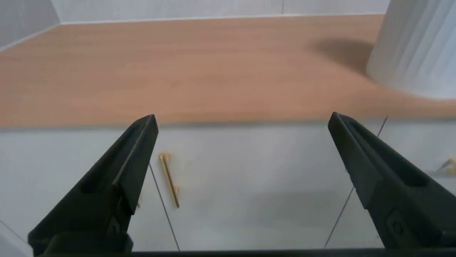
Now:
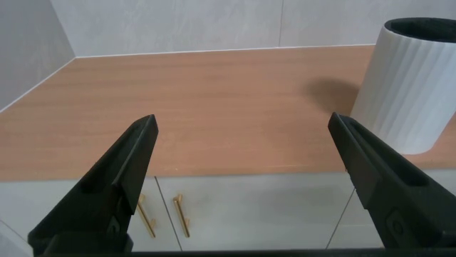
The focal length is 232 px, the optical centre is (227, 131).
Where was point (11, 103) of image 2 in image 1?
out of view
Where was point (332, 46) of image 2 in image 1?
[339, 14]
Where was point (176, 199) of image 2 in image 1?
[162, 156]
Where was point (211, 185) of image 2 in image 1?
[203, 138]
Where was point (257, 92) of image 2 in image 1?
[258, 48]
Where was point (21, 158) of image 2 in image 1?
out of view
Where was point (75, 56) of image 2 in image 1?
[60, 21]
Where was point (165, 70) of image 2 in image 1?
[157, 32]
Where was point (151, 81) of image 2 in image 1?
[141, 41]
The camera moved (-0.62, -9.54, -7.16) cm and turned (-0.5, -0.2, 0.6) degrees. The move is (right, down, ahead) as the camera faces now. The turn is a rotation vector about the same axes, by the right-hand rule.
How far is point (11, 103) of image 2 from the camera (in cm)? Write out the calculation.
Same point in image 1: out of view, so can't triangulate
Estimated depth ≈ 61.3 cm
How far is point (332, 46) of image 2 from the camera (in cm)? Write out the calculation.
Same point in image 1: (339, 14)
Lens distortion: small
Corrected for the turn = (339, 14) rotated by (0.5, 0.2, -0.6) degrees = (339, 10)
Disparity in y = 10 − 46 = -36 px
Pixels from centre = 10 − 131 = -121 px
Depth = (focal length × move down − pixels from centre × move ahead) / disparity = (232 × (-9.54) − (-121) × (-7.16)) / (-36) = (-2213.28 − 866.36) / (-36) = -3079.64 / (-36) = 85.5 cm
